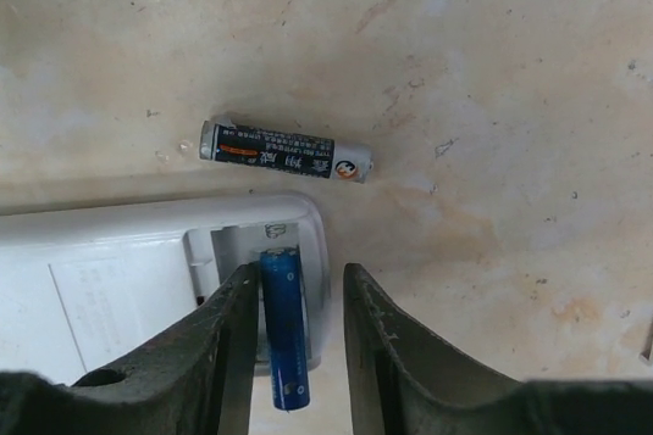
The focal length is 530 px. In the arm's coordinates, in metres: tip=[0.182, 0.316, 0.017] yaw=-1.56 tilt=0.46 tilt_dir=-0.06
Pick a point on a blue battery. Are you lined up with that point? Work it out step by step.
Blue battery: at (281, 260)
Where the gripper would land: (301, 276)
Offset right in the picture ≈ -0.005 m
Offset up in the picture ≈ 0.012 m
Picture right, in the arm's axes = (cos(yaw), sin(yaw)) = (cos(-1.56), sin(-1.56)) = (0.011, -1.000)
Picture up, in the arm's axes = (-sin(yaw), cos(yaw)) = (1.000, 0.011)
Move = offset right × picture right + offset up × picture up = -0.005 × (0.011, -1.000) + 0.012 × (1.000, 0.011) = (0.012, 0.005) m
New position = tip + move = (0.182, 0.316) + (0.012, 0.005) = (0.194, 0.321) m
Distance to move = √(0.012² + 0.005²) = 0.013 m
Lined up (within 0.02 m)? 0.013 < 0.02, so yes
